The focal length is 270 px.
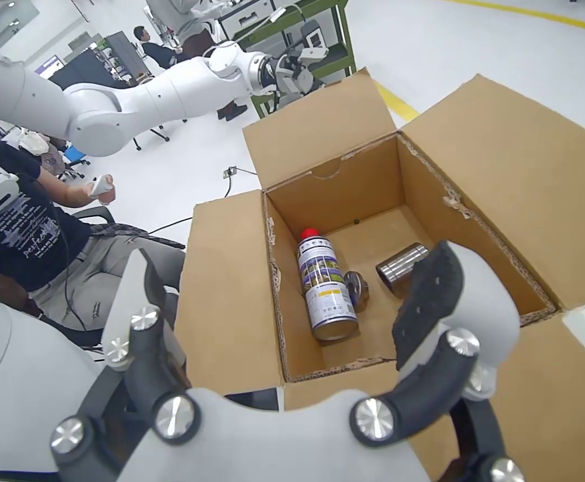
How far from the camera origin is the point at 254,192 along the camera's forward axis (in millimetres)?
431

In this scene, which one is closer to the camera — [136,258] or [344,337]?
[136,258]

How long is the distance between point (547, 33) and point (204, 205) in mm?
2742

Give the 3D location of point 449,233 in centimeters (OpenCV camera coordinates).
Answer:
(20.3, -0.8, 35.0)

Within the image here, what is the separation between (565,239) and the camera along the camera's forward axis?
0.678ft

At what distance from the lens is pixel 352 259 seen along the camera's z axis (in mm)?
477

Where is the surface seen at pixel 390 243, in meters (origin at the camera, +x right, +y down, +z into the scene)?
(0.165, 0.007, 0.464)

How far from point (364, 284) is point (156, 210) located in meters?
2.167

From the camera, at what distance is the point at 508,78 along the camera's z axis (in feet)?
5.229

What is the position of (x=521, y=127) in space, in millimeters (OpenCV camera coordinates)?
(245, -121, 275)

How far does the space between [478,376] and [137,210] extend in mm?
2642

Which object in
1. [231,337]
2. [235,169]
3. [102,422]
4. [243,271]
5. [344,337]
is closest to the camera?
[102,422]

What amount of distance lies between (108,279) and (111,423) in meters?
0.962

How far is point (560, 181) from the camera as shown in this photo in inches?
8.95

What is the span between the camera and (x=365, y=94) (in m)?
0.407

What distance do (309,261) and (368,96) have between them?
0.274 m

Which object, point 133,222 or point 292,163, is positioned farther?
point 133,222

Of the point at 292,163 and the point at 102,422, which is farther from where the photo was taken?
the point at 292,163

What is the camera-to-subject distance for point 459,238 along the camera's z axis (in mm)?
324

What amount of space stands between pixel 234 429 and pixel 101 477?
3.1 cm

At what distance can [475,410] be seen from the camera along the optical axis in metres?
0.070

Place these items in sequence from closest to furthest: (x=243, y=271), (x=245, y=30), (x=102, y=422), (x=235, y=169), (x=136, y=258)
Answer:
(x=102, y=422) → (x=136, y=258) → (x=243, y=271) → (x=245, y=30) → (x=235, y=169)

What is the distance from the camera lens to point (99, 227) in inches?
37.18
